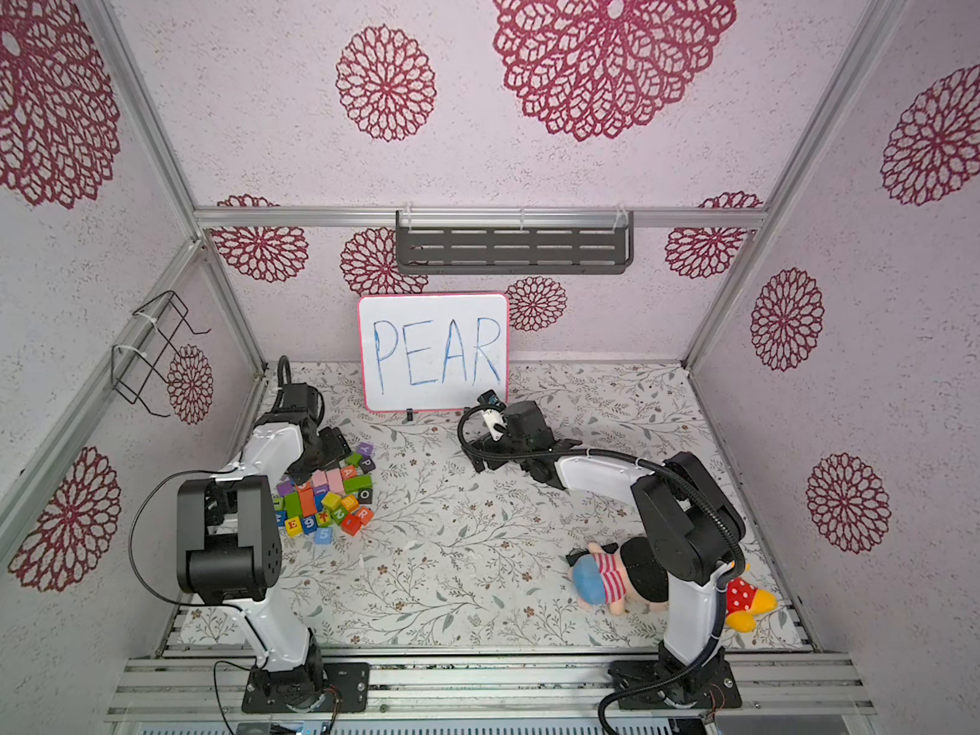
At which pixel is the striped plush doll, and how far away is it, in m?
(599, 577), 0.807 m
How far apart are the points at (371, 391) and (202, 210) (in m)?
0.510
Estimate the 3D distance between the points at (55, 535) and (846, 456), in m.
1.259
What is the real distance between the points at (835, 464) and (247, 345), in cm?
131.4
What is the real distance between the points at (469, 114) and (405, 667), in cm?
98.1
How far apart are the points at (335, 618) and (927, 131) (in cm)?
120.0
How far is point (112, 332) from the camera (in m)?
0.751
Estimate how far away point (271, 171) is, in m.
0.889
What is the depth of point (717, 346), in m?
1.189
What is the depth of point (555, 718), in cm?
73.3
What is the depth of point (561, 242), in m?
0.945
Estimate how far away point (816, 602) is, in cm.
86.0
